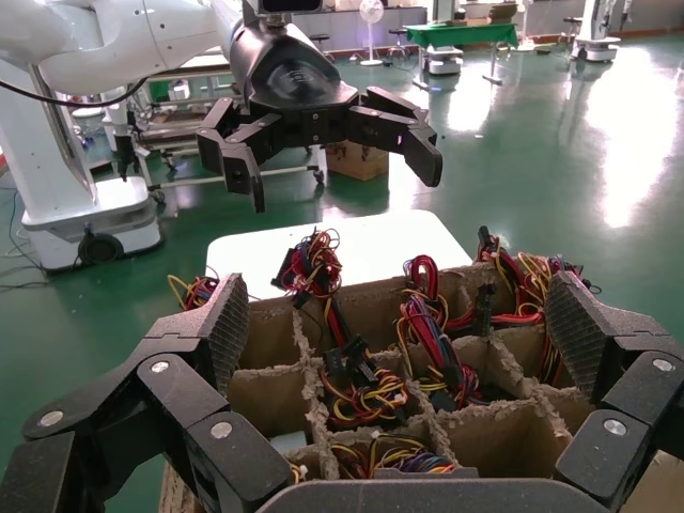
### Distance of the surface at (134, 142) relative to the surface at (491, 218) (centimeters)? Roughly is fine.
205 centimeters or so.

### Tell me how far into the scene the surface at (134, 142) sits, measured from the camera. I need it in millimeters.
That's 2466 millimeters.

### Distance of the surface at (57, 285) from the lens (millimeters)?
It's roughly 2367 millimeters from the lens.

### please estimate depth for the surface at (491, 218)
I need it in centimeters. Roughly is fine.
Looks like 282 centimeters.

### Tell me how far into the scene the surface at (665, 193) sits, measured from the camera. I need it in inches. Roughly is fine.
The surface at (665, 193) sits about 118 inches away.

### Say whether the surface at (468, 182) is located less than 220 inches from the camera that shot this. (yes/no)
Yes.

